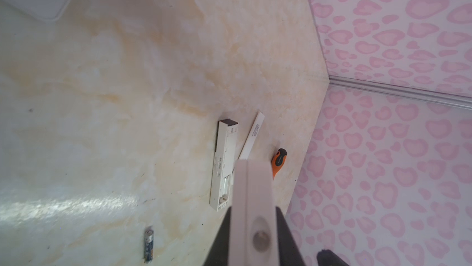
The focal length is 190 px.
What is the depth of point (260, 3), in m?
0.32
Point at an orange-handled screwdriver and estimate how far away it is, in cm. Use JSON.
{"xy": [277, 162], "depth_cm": 50.8}
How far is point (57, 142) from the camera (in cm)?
15.4
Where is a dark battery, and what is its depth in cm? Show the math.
Pixel: (149, 234)
Edges: (148, 262), (149, 229)
Apparent size = sqrt((149 - 148)^2 + (262 - 229)^2) = 33 px
Physical size: about 4.3 cm
Depth = focal length * physical size / apparent size = 190 * 4.3 / 33 = 24.8 cm
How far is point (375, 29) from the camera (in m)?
0.53
